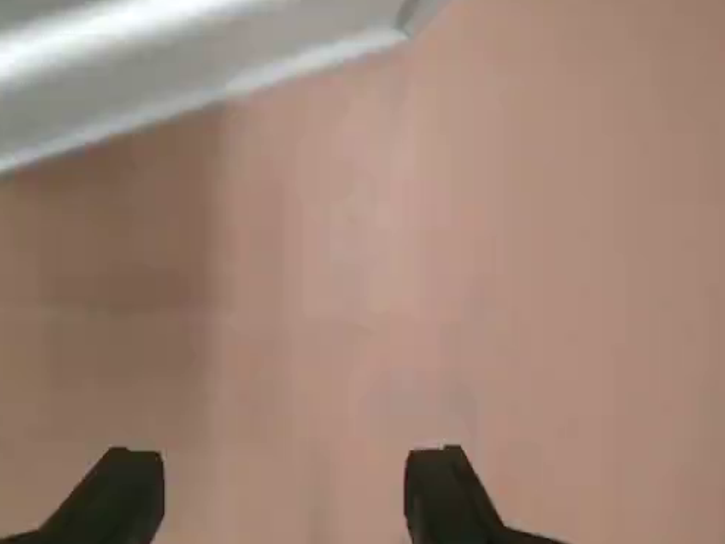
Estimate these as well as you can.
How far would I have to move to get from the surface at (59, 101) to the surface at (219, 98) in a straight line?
11.6 centimetres

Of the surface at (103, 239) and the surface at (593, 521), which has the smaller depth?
The surface at (103, 239)

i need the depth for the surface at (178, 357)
41.1 centimetres

